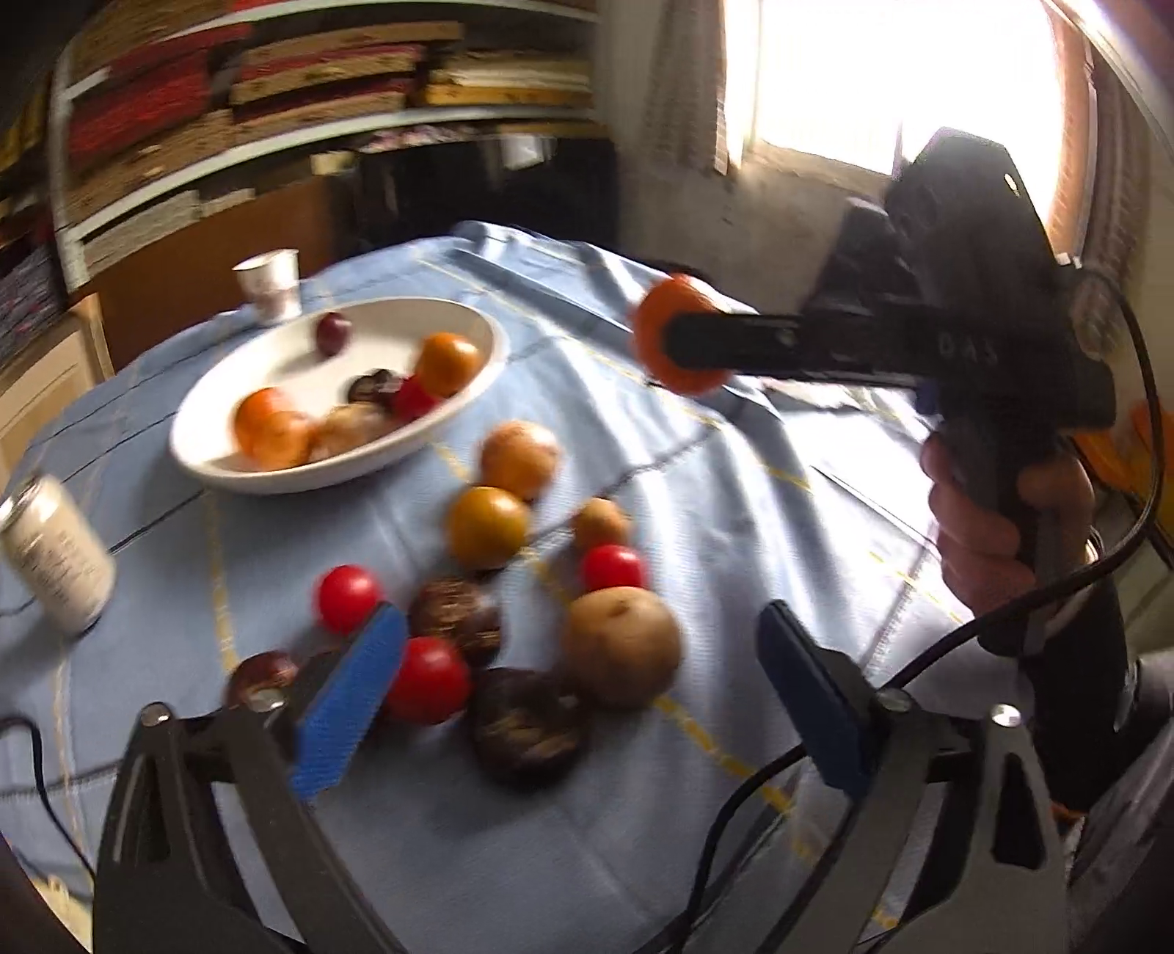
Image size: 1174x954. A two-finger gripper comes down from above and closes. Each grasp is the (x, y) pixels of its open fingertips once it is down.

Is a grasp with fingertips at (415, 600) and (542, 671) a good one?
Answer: No

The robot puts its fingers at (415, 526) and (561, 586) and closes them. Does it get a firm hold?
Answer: Yes

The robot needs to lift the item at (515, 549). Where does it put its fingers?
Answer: [[437, 536], [547, 553]]

